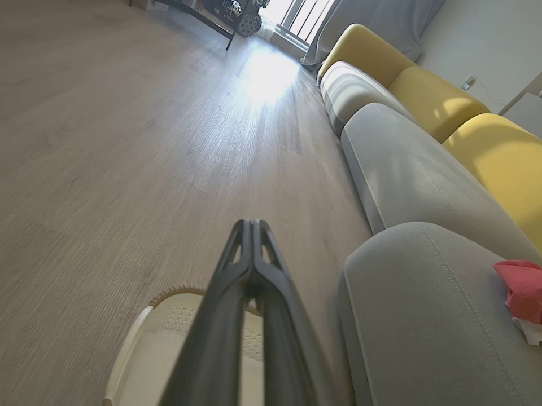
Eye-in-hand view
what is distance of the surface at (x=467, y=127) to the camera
approx. 1.637 meters
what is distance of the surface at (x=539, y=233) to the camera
approx. 1.059 meters
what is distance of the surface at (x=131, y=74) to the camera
approx. 1.089 meters
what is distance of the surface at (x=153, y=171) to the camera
approx. 0.770 meters
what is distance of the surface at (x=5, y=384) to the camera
approx. 0.338 meters
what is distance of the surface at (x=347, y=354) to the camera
approx. 0.673 meters
